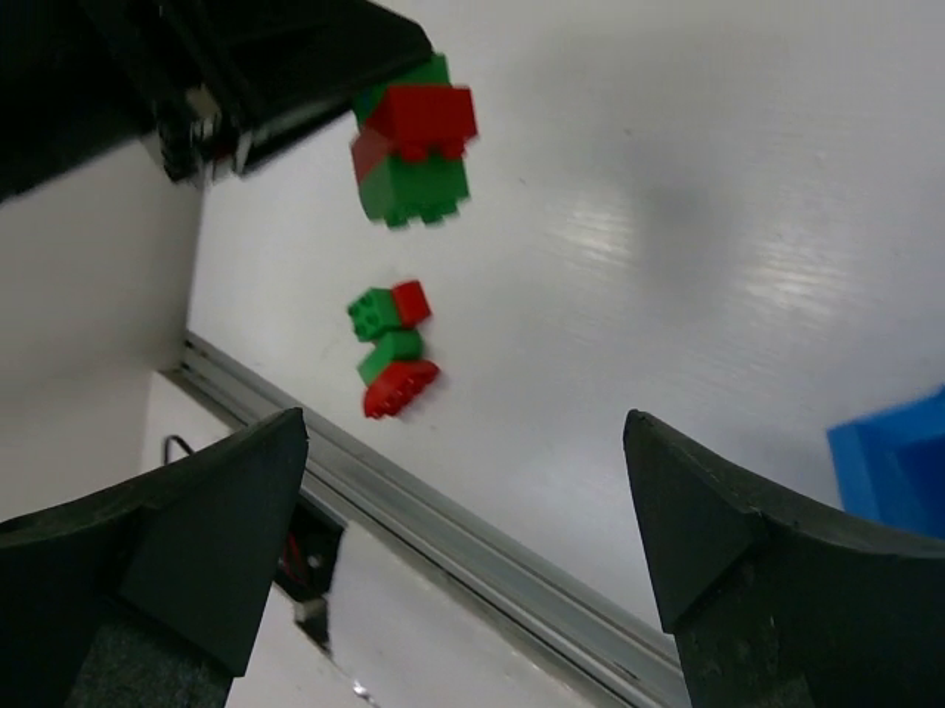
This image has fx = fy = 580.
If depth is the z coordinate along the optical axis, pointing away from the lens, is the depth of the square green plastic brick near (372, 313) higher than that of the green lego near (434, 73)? yes
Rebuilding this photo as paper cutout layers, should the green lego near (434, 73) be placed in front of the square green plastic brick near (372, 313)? yes
